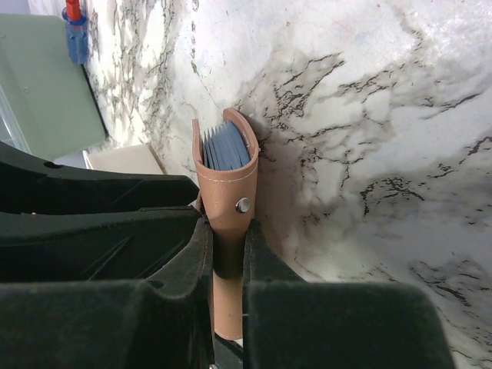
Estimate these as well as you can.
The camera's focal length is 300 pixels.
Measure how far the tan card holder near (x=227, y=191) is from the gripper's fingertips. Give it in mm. Distance is 38 mm.
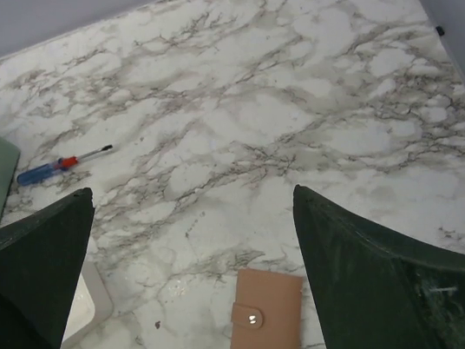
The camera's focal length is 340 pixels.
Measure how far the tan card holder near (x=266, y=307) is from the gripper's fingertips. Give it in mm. Distance is 301 mm.
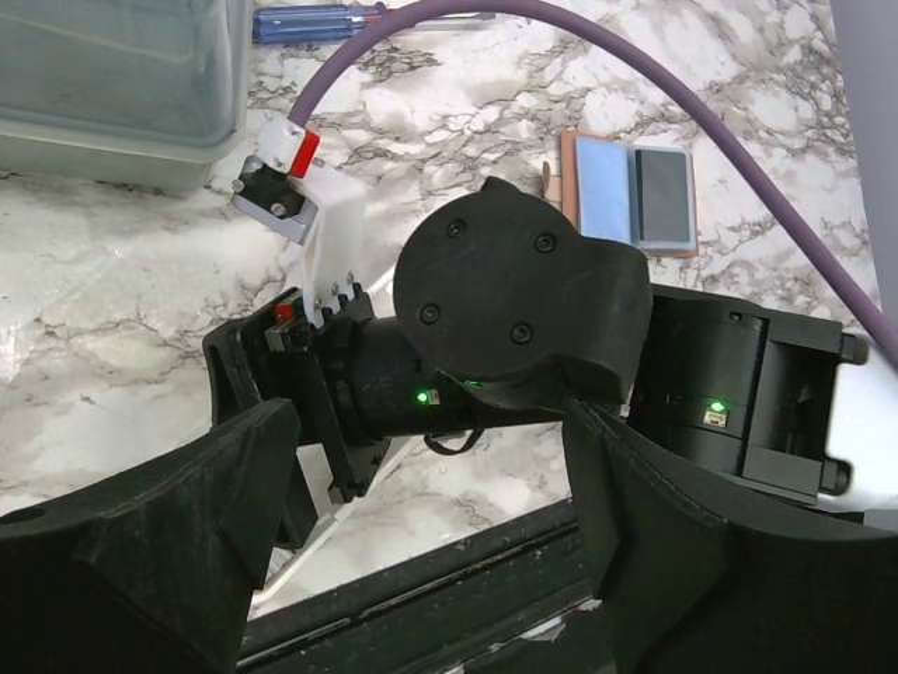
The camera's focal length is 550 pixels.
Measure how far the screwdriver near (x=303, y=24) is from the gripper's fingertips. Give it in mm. Distance is 351 mm.
